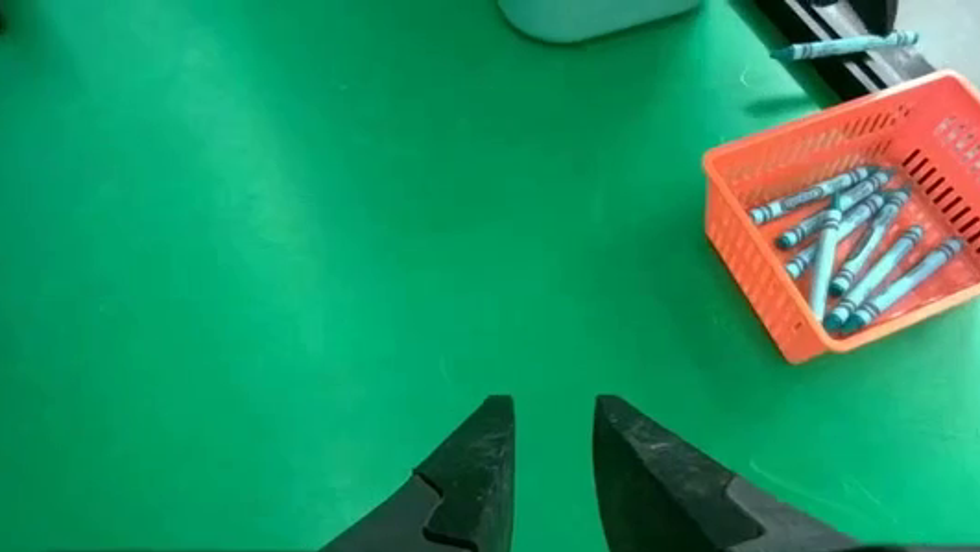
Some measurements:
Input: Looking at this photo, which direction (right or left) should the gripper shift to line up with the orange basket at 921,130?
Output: Right.
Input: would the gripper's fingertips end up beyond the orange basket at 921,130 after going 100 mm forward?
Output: Nope.
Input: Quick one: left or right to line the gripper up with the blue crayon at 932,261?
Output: Right.
